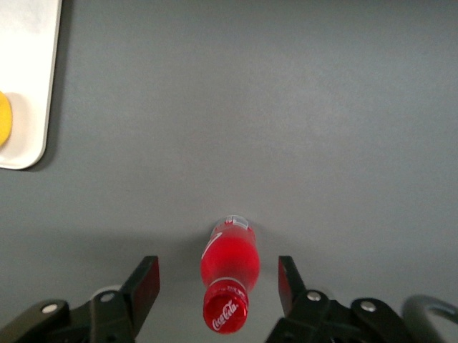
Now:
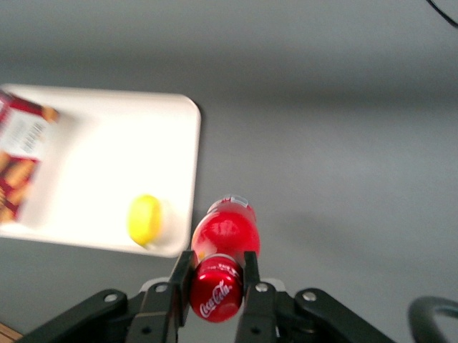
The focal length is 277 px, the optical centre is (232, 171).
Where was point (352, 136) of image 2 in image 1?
[266, 17]
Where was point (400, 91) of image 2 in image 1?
out of view
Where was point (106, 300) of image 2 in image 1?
on the gripper
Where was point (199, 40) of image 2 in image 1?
out of view
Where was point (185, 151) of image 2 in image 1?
[44, 27]
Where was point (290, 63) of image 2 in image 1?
out of view
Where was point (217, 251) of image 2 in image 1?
moved
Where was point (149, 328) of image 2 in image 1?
on the gripper
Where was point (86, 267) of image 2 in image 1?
out of view
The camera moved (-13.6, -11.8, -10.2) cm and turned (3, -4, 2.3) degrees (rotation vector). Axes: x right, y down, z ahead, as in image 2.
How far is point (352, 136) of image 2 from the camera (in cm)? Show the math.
Match in image 1: (266, 17)
Lens distortion: small
With the camera's turn undone = (266, 17) rotated by (-3, 4, -2.3) degrees = (279, 32)
Disparity in y = 32 - 136 = -104 px
Pixels from centre = 32 - 171 = -139 px
Depth = (focal length · move down - pixels from centre · move ahead) / disparity = (277 · (-11.8) - (-139) · (-10.2)) / (-104) = (-3268.6 - 1417.8) / (-104) = -4686.4 / (-104) = 45.1 cm
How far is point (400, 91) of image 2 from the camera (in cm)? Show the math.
Match in image 1: out of view, so can't triangulate
Estimated depth ≈ 44.5 cm
